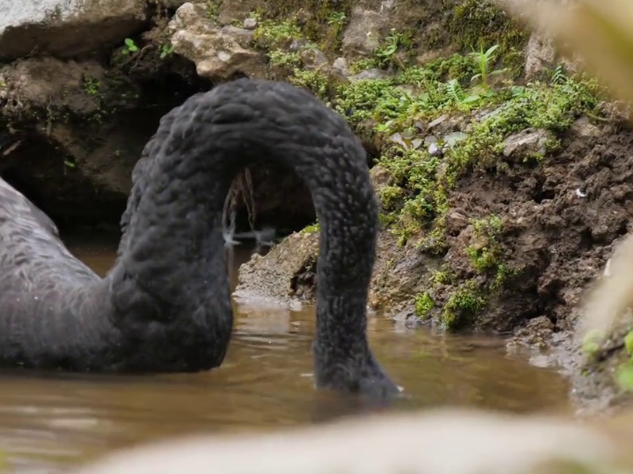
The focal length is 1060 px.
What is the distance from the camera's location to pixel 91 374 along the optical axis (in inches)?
205

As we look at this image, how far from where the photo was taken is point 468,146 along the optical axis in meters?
6.88

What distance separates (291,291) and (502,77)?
2.26 metres

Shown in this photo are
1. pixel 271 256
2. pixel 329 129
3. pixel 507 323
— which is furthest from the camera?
pixel 271 256

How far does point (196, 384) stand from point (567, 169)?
2834 millimetres

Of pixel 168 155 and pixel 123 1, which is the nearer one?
pixel 168 155

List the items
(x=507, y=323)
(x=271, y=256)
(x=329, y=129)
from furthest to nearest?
(x=271, y=256) > (x=507, y=323) > (x=329, y=129)

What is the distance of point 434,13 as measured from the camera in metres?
8.78

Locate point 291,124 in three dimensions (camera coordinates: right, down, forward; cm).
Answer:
(-12, -52, 484)

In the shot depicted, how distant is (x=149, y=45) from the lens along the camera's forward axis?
9.41 metres

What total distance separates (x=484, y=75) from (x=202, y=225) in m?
3.38

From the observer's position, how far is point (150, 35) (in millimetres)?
9385

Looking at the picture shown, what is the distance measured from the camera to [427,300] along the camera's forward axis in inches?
264

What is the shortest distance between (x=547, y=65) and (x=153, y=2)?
377 cm

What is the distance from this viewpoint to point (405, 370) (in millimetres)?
5319

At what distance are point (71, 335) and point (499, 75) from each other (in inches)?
163

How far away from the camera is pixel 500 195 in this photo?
6710 mm

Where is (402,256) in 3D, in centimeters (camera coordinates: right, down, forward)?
(57, 13, 708)

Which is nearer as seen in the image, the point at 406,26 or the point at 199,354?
the point at 199,354

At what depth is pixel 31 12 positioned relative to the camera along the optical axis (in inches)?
347

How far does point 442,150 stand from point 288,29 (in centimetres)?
224

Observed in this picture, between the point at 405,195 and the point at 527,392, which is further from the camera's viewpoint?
the point at 405,195

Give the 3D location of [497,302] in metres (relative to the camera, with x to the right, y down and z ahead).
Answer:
(1.11, 0.40, 6.47)
